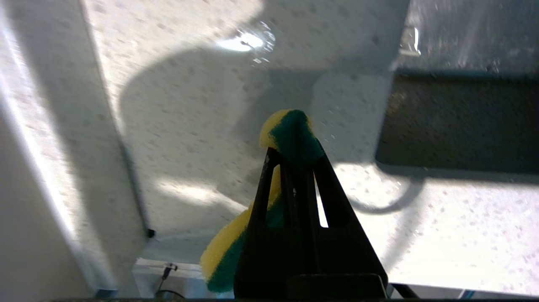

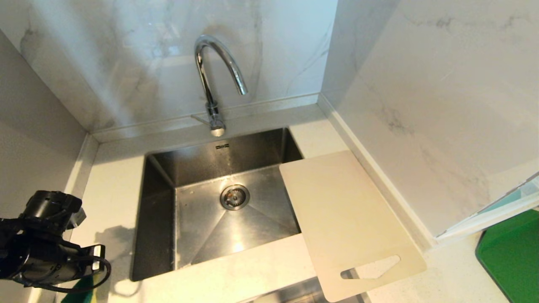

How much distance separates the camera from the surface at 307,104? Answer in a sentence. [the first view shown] From the lens, the surface at 307,104 is about 149 millimetres away.
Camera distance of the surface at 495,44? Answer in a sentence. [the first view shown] The distance from the camera to the surface at 495,44 is 303 millimetres.
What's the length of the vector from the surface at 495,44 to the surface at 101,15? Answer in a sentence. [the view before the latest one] As the crow flies, the surface at 495,44 to the surface at 101,15 is 382 millimetres.
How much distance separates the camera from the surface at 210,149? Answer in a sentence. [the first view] The distance between the lens and the surface at 210,149 is 170 millimetres.
